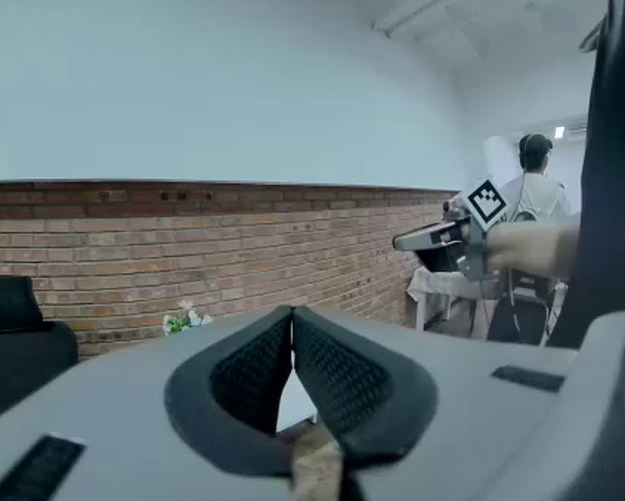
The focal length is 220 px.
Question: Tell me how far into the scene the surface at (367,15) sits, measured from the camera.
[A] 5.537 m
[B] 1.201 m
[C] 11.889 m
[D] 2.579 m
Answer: B

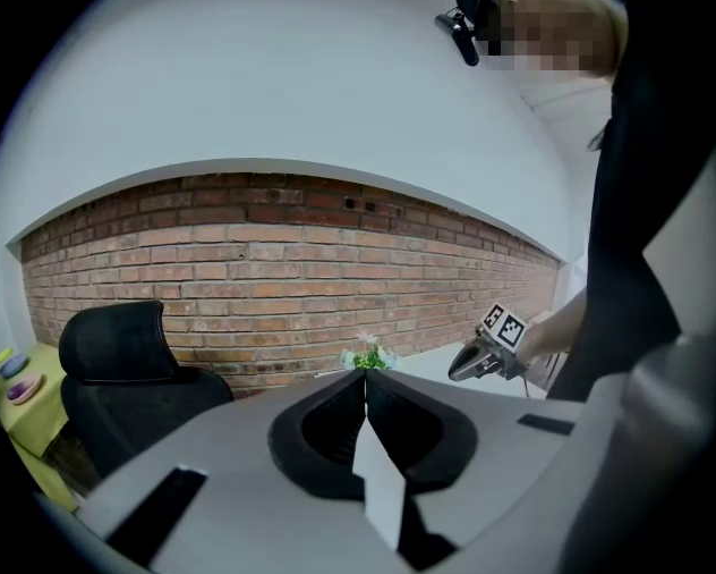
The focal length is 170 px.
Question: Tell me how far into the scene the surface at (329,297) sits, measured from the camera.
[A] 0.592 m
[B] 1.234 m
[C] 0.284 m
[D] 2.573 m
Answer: A

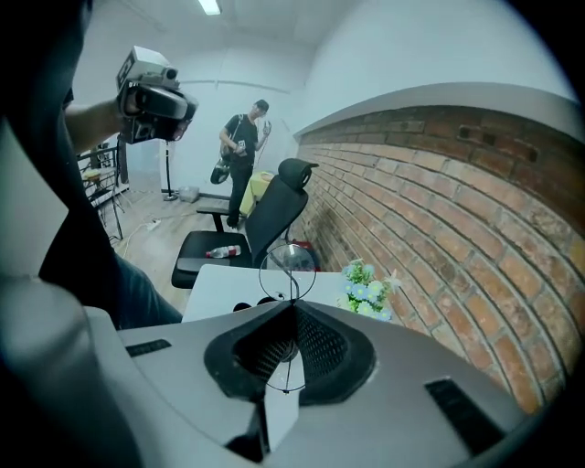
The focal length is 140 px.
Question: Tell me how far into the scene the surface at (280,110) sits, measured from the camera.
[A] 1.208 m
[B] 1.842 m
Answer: B

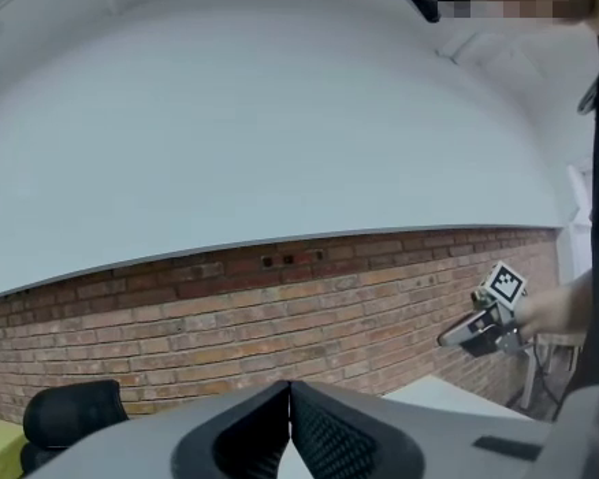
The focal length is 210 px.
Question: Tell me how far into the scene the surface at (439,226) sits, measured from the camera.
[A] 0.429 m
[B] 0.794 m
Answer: B

